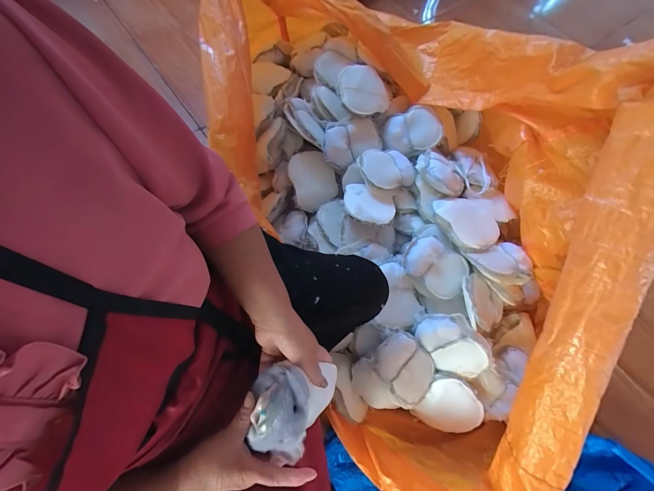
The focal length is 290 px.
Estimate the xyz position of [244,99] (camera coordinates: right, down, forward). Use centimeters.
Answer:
(-20.2, -35.7, 71.5)

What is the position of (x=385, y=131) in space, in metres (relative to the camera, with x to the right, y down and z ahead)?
(0.177, -0.346, 0.889)

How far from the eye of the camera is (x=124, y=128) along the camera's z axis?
219mm

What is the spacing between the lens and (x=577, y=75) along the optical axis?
0.538m

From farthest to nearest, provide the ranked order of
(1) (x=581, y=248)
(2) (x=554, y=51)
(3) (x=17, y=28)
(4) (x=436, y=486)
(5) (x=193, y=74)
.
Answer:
(5) (x=193, y=74), (4) (x=436, y=486), (2) (x=554, y=51), (1) (x=581, y=248), (3) (x=17, y=28)

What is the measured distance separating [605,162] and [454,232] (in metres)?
0.349

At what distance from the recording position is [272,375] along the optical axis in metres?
0.392

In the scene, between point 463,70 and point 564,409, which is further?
point 463,70

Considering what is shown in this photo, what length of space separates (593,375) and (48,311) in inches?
26.13

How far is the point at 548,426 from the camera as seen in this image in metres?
0.491

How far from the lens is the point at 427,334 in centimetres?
72.2

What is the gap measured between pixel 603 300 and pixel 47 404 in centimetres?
64.0

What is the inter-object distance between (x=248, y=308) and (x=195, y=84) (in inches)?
43.47

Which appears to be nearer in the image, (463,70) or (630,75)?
(630,75)

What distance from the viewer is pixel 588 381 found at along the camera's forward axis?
45.9 cm

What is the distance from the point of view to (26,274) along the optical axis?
164mm

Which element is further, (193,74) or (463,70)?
(193,74)

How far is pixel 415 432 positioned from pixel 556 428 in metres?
0.399

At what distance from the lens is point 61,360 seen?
0.579ft

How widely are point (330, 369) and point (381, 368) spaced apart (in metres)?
0.262

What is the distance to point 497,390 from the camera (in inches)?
28.67

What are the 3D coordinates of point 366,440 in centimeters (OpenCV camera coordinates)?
(9.5, 47.3, 71.3)

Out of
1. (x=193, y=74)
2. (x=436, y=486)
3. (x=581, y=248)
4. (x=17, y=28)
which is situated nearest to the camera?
(x=17, y=28)
